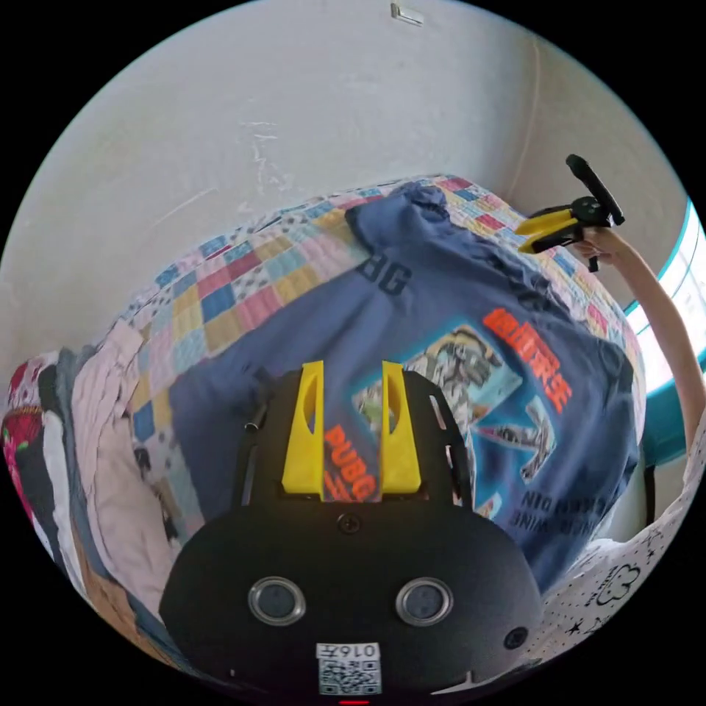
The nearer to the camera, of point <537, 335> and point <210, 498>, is point <210, 498>.
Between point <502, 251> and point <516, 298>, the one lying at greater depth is point <502, 251>.
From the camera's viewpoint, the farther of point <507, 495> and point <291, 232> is point <291, 232>.
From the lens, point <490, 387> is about 0.189 m away.
